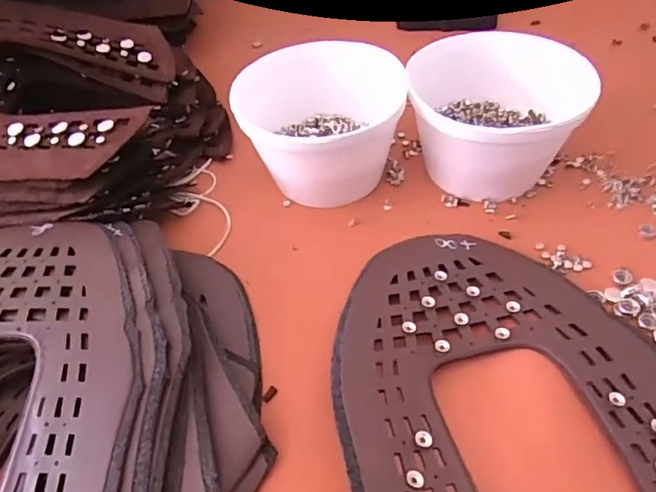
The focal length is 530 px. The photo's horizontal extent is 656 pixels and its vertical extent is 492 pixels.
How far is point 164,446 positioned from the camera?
255 mm

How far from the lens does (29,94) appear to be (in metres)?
0.454

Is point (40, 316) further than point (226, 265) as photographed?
No

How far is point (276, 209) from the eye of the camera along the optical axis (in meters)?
0.410

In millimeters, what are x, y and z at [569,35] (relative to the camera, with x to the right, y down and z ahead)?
(253, -221, 556)

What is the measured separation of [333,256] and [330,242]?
0.013 meters

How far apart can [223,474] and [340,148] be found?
21.0 centimetres

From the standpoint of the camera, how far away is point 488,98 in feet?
1.435

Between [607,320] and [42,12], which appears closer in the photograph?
[607,320]

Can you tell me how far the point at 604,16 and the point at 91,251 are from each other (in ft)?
1.878

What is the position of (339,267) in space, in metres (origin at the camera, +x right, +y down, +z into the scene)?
(0.008, 0.015, 0.363)

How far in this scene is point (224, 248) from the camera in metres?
0.381

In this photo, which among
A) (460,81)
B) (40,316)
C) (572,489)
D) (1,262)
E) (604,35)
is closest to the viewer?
(572,489)

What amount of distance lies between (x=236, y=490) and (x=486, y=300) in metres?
0.183

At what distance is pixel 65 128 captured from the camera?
15.14 inches

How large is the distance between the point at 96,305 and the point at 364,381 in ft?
0.520

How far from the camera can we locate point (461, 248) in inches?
14.17

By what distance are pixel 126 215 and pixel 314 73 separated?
0.186 metres

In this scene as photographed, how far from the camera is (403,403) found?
27.2cm

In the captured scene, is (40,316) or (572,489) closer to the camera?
(572,489)

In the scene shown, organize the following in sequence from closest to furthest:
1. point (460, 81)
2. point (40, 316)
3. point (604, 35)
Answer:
point (40, 316)
point (460, 81)
point (604, 35)

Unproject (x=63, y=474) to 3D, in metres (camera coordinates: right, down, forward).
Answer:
(-0.124, 0.107, 0.246)

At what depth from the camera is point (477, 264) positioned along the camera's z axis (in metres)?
0.350
